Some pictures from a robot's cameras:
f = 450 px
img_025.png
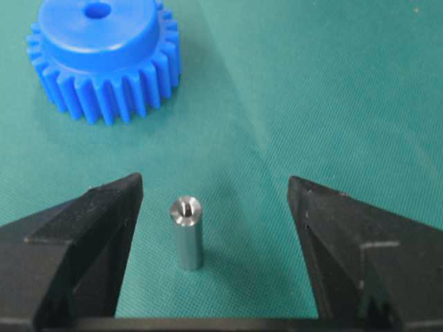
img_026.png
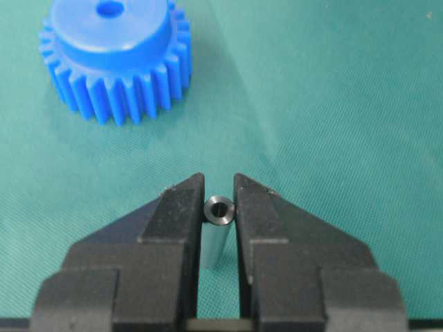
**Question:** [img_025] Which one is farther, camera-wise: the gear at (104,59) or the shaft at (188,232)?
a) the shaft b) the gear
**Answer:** b)

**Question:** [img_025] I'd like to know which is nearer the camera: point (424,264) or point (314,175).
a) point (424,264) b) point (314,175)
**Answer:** a)

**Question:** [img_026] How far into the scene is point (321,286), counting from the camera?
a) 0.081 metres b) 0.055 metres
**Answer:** a)

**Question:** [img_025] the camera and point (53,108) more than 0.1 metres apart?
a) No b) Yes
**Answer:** b)

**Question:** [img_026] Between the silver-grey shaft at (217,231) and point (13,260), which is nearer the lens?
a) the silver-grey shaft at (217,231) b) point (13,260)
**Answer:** a)

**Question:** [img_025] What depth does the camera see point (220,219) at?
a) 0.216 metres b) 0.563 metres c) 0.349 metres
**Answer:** a)

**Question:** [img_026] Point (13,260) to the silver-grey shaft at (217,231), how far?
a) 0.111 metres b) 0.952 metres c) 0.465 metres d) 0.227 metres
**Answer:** a)

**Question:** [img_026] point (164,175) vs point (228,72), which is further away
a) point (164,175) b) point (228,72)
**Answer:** b)

